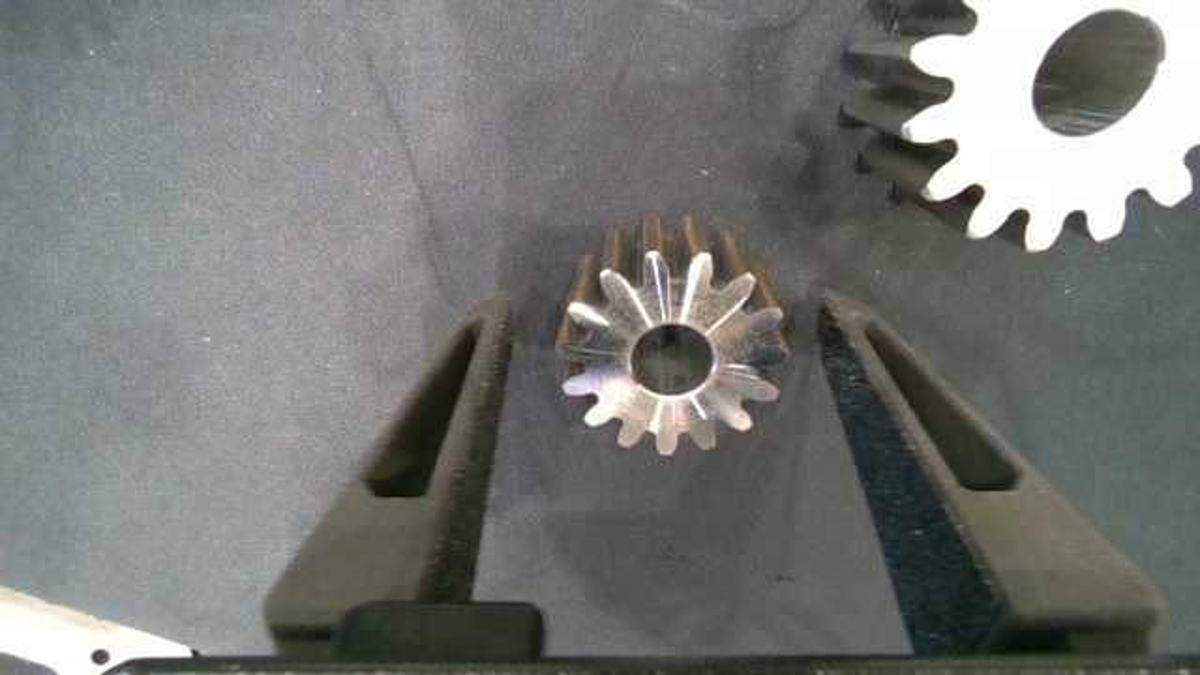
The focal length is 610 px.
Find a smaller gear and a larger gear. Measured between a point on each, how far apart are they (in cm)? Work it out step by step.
Smaller gear: at (668, 347), depth ≈ 11.4 cm
Larger gear: at (1009, 115), depth ≈ 8.2 cm
Gap in the image plane ≈ 5.4 cm
Depth gap = 11.4 - 8.2 = 3.2 cm
Straight-line distance = sqrt(gap in the image plane^2 + depth gap^2) = sqrt(5.4^2 + 3.2^2) = 6.3 cm
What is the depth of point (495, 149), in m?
0.12
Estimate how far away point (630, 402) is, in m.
0.11
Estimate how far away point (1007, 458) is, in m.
0.08
